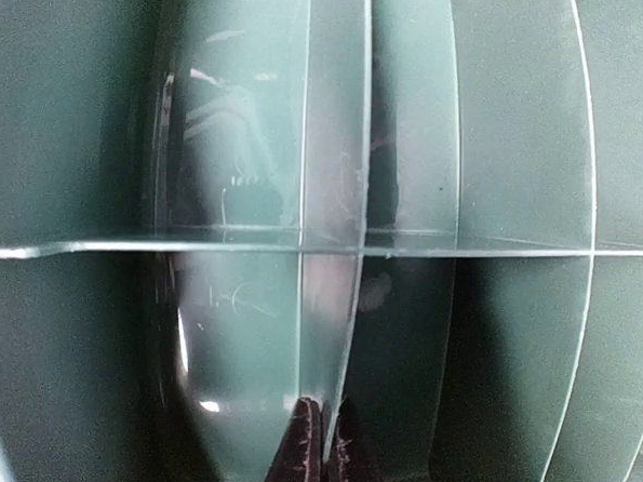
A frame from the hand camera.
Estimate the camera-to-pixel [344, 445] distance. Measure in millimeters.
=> 75 millimetres
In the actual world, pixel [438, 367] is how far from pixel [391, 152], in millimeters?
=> 95 millimetres
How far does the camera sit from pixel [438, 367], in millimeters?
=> 152 millimetres
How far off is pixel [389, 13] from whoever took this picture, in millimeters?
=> 133 millimetres
